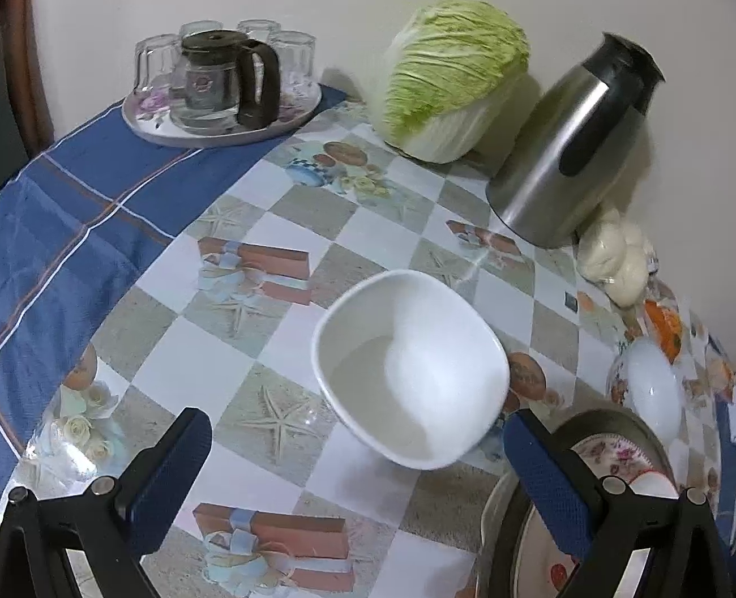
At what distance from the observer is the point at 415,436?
0.742ft

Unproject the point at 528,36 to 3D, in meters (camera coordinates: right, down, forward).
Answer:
(0.212, -0.343, 0.320)

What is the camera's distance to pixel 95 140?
296mm

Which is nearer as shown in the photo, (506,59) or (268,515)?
(268,515)

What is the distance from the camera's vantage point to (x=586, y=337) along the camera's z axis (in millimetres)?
328

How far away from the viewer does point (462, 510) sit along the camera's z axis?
0.205 metres

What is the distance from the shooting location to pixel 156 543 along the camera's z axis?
56 mm

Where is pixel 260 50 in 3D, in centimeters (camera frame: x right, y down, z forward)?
(-10.7, -25.6, 27.6)

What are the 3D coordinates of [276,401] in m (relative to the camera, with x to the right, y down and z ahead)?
(-0.060, 0.067, 0.215)

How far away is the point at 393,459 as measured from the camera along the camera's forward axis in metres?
0.156

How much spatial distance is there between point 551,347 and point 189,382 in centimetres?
31.4

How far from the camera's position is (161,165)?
297mm

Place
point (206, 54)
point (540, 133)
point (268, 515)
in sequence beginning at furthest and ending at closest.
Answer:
point (540, 133)
point (206, 54)
point (268, 515)

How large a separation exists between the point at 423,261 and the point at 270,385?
0.578 feet

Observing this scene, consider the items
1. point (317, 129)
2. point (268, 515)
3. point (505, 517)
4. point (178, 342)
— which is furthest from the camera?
point (317, 129)

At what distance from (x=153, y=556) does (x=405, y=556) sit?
160mm

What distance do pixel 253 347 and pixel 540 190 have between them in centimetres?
33.8

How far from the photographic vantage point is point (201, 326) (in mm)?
225

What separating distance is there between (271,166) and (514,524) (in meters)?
0.368

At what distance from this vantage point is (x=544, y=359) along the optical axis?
29.4 centimetres

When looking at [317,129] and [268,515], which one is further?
[317,129]

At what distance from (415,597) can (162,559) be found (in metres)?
0.162

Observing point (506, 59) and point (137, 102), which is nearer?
point (506, 59)
